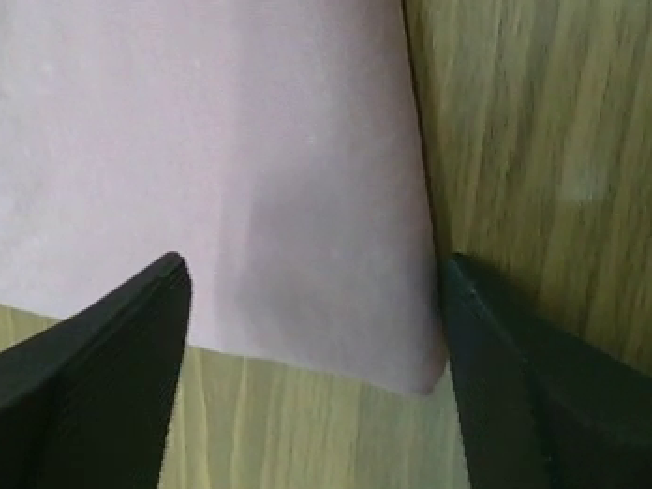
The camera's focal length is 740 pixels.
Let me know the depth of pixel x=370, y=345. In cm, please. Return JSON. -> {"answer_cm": 16.9}
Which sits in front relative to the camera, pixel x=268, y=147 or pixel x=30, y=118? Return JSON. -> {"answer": "pixel x=268, y=147"}
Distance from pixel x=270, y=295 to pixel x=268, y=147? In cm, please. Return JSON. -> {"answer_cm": 3.7}
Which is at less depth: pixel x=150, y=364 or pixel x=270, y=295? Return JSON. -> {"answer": "pixel x=150, y=364"}
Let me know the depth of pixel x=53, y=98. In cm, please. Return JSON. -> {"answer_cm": 20.0}
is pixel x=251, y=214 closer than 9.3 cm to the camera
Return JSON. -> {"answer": false}
